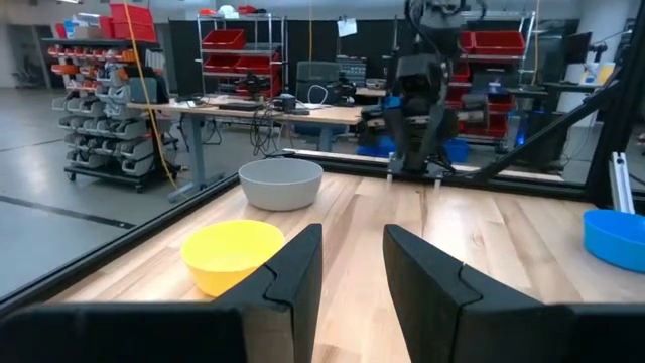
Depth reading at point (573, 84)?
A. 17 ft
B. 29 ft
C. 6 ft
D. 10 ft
D
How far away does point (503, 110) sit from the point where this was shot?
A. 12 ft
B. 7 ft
A
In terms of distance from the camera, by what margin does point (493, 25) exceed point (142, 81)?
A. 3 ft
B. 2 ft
A
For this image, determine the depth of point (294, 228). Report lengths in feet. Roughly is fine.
2 ft
